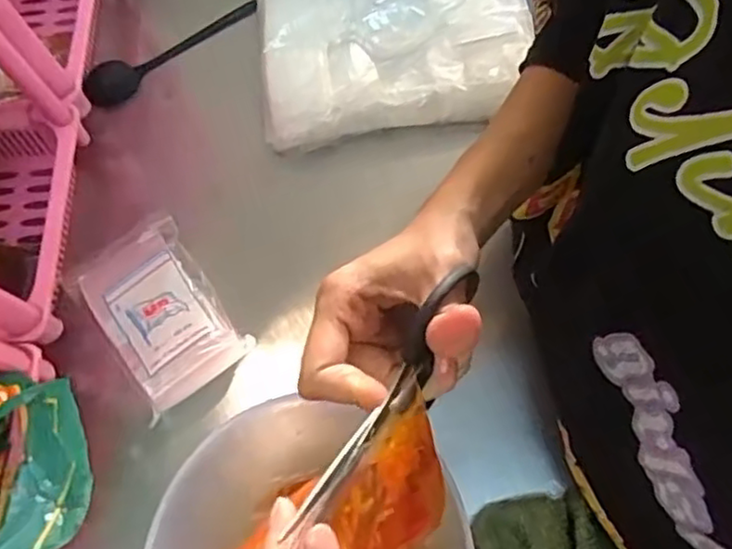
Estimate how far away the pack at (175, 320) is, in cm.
52.5
